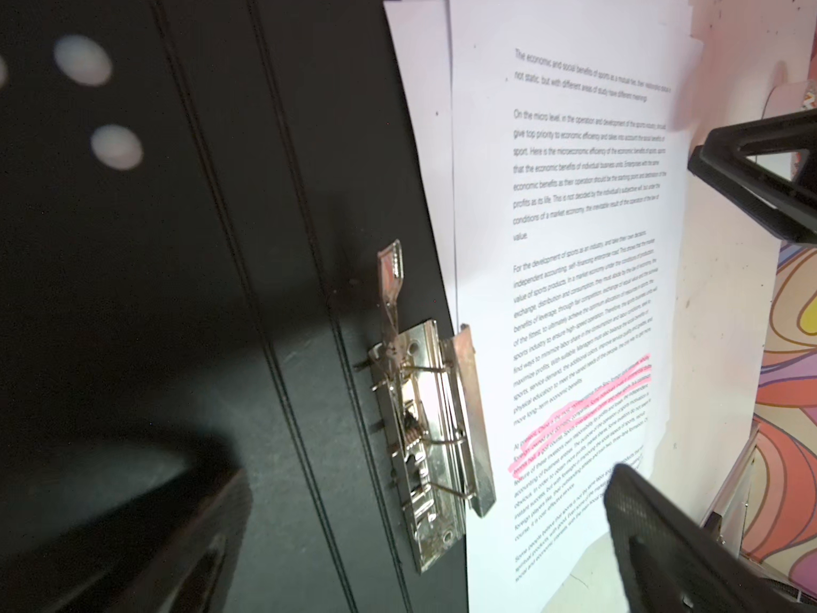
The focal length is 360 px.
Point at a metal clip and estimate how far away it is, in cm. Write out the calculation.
Position in the image: (424, 368)
Endpoints: (381, 410), (480, 396)
Apparent size = √((480 - 381)² + (410 - 396)²) = 100 px
Physical size ≈ 3.4 cm
Distance from the camera = focal length · physical size / apparent size = 360 · 3.4 / 100 = 12.2 cm
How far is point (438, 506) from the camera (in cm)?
15.1
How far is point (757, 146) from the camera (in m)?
0.208
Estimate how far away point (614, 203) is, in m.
0.201
